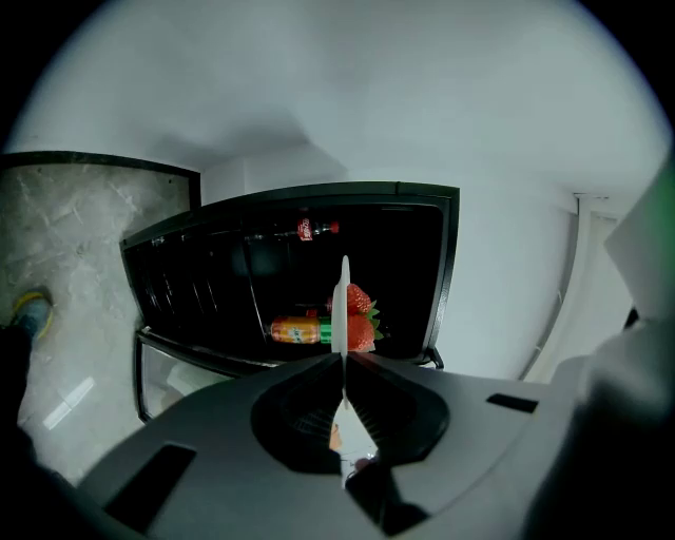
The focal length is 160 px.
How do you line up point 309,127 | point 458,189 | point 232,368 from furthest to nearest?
point 309,127, point 232,368, point 458,189

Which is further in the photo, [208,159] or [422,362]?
[208,159]

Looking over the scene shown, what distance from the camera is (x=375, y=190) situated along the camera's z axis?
23.3 cm

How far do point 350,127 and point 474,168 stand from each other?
0.600 m

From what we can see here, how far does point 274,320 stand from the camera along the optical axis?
363mm

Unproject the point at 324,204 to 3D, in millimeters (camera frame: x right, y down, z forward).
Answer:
(-24, -108, 244)

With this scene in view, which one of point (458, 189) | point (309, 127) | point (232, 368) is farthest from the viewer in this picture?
point (309, 127)

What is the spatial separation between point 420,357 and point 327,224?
0.389 metres

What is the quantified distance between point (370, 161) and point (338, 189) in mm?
508

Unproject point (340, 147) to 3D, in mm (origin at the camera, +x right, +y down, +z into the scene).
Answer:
(5, -531, 581)

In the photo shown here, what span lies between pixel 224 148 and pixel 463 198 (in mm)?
1115

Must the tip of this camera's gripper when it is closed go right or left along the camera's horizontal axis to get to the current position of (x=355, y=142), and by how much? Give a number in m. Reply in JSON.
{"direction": "right", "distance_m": 0.064}

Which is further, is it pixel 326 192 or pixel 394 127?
pixel 394 127

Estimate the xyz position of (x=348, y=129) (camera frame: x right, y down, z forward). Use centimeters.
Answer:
(3.9, -57.5, 51.9)

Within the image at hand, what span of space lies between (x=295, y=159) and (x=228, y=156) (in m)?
0.361

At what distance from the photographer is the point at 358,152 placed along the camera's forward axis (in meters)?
0.583

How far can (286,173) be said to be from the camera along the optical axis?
636 millimetres

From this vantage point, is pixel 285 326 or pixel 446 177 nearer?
pixel 285 326

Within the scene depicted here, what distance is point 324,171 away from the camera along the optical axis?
2.041 feet

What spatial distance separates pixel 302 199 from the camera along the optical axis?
0.244 metres

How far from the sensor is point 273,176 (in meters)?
0.645

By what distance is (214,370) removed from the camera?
12.02 inches

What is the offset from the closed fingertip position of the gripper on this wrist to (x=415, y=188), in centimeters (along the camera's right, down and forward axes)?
(11.5, -18.7, 11.7)

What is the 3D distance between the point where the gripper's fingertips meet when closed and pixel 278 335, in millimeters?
297

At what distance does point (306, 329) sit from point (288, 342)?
0.064 meters

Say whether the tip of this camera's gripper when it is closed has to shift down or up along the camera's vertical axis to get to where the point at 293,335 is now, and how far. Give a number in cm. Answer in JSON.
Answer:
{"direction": "down", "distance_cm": 9.5}

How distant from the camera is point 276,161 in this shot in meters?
0.621
